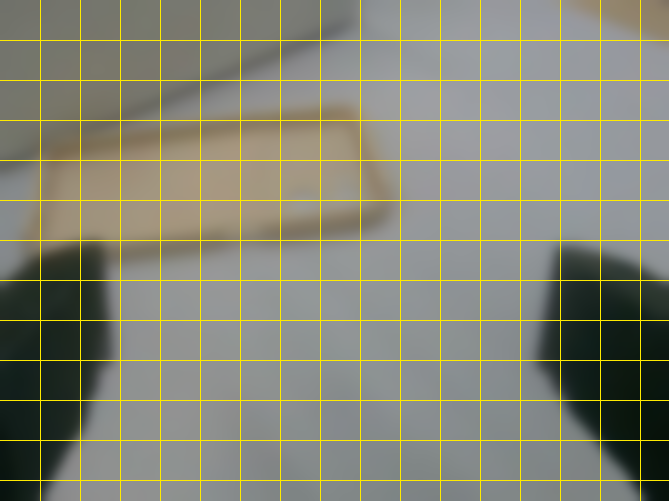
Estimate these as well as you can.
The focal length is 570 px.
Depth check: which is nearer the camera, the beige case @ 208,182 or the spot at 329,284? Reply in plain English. Of the beige case @ 208,182 and the spot at 329,284, the one in front from the camera's view is the spot at 329,284.
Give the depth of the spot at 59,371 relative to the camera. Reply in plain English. The spot at 59,371 lies at roughly 7.4 centimetres from the camera.
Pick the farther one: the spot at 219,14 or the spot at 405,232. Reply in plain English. Between the spot at 219,14 and the spot at 405,232, the greater distance from the camera belongs to the spot at 219,14.
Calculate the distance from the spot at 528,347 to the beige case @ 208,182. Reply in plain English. The distance separating the spot at 528,347 and the beige case @ 208,182 is roughly 15.9 centimetres.
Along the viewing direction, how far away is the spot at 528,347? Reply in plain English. Judging by eye, the spot at 528,347 is 22.3 centimetres from the camera.
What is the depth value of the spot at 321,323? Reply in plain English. Looking through the camera, the spot at 321,323 is about 22.6 centimetres away.
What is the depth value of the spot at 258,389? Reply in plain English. The estimated depth of the spot at 258,389 from the camera is 20.7 centimetres.
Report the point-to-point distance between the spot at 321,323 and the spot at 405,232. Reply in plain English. In the real scene, the spot at 321,323 and the spot at 405,232 are separated by 6.1 centimetres, point to point.
